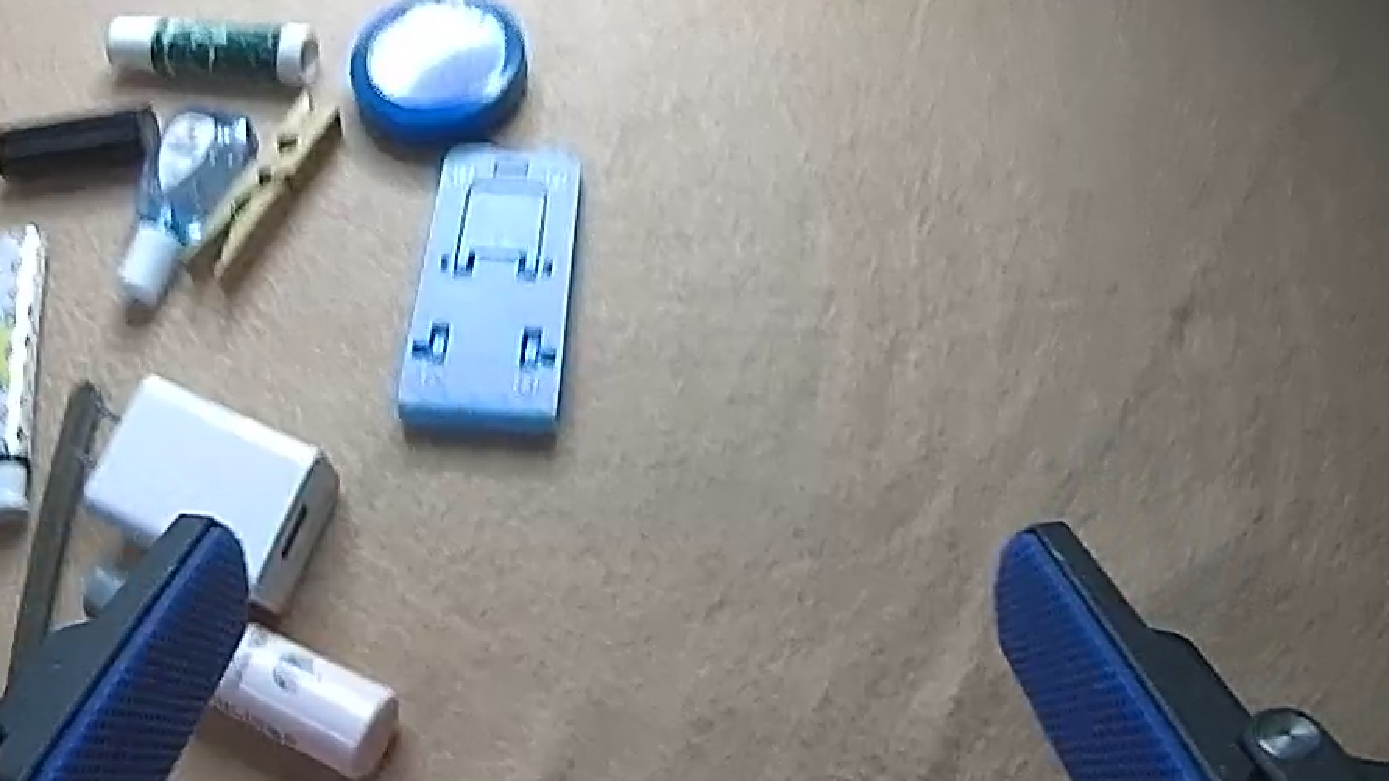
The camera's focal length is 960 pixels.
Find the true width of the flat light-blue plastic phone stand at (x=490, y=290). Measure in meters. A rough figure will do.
0.04 m

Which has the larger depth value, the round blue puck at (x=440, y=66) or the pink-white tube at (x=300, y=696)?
the round blue puck

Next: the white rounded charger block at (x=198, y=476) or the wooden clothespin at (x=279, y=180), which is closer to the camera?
the white rounded charger block

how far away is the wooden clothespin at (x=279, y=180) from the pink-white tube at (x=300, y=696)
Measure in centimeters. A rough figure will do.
13 cm

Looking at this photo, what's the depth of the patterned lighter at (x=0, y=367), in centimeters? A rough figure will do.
21 cm

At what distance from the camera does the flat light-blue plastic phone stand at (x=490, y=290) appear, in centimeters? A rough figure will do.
23 cm

